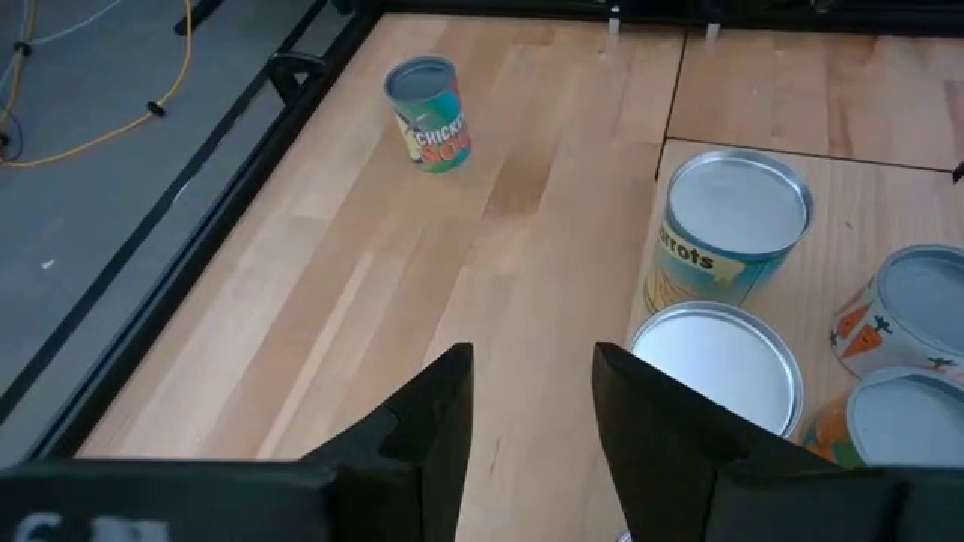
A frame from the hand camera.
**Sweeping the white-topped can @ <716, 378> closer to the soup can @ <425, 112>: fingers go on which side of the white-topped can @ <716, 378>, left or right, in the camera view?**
right

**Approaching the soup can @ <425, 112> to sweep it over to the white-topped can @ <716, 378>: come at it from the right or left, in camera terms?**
left

